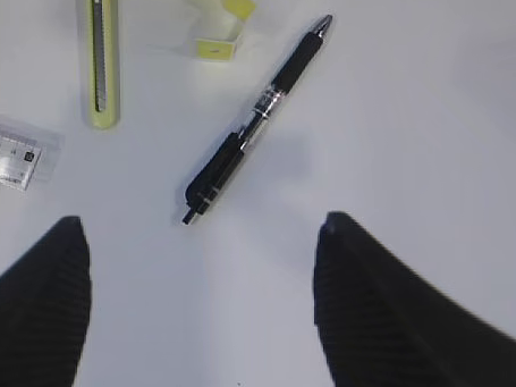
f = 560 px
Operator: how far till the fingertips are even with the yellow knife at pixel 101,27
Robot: Still 23.3 centimetres.
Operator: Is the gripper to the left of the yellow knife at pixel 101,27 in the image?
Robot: no
